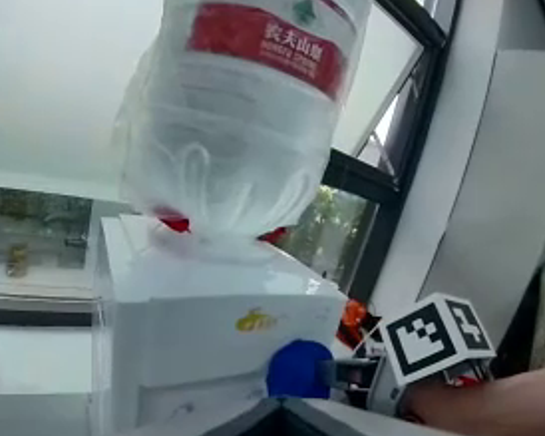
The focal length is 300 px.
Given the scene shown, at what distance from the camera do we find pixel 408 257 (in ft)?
4.438

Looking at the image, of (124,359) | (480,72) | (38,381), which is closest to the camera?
(124,359)

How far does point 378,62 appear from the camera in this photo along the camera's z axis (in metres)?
1.329

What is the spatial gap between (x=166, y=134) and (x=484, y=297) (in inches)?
50.14

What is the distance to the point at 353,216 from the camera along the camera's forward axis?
62.69 inches

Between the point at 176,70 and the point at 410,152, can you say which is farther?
the point at 410,152

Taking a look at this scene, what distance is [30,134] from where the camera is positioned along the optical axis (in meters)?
0.693

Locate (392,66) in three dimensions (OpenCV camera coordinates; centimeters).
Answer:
(58.5, -76.0, 137.0)

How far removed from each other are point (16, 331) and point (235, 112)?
90.9cm

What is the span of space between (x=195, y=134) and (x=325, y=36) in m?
0.174

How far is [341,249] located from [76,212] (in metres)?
1.274

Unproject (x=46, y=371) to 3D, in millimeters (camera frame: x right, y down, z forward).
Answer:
(-575, 370, 596)

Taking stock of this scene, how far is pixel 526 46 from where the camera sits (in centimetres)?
131.6

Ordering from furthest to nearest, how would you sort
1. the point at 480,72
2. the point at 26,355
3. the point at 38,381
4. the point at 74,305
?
1. the point at 480,72
2. the point at 74,305
3. the point at 26,355
4. the point at 38,381

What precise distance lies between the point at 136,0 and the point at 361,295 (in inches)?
61.09

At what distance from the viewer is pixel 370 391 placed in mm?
244

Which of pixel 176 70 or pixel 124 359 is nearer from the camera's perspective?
pixel 124 359

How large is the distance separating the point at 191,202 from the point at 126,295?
12.0cm

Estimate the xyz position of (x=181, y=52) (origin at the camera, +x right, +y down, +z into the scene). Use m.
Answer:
(-0.093, -0.172, 0.291)

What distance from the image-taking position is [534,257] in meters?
0.904

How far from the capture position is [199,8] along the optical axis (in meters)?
0.282

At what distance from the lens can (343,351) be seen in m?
1.125
